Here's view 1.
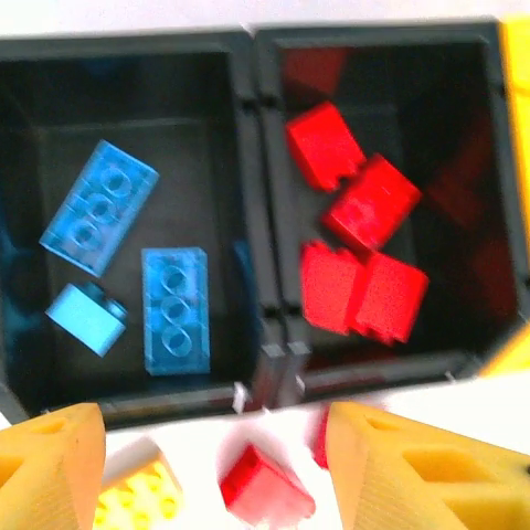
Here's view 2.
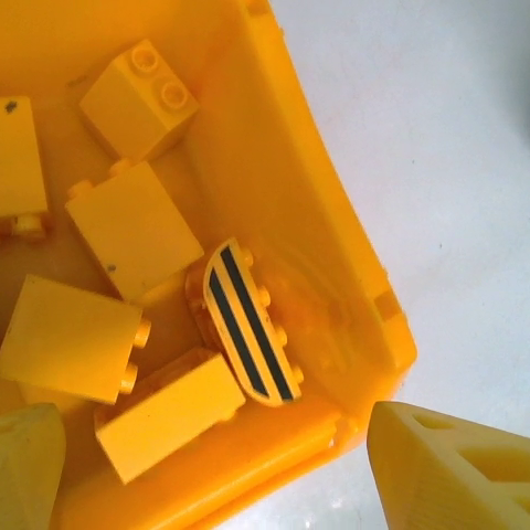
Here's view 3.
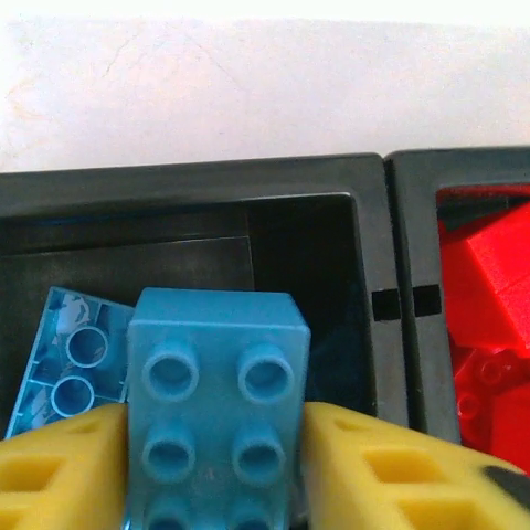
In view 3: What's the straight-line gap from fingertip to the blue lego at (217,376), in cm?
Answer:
2.1 cm
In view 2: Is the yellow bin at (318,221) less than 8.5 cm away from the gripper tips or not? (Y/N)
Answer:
Y
